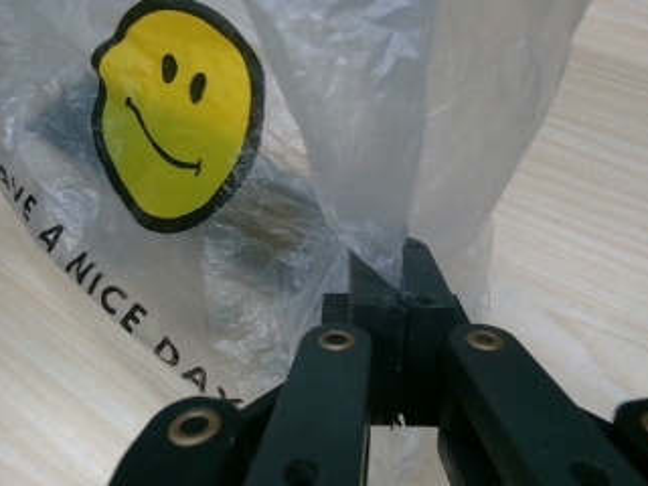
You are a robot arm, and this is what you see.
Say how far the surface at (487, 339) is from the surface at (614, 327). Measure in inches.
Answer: 6.9 in.
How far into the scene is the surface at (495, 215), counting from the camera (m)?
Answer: 0.239 m.
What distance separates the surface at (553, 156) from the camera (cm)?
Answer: 25.0 cm.
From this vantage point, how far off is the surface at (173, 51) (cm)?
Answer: 17.8 cm.
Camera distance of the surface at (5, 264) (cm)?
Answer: 27.0 cm.
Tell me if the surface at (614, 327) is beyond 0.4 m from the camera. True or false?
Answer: False.
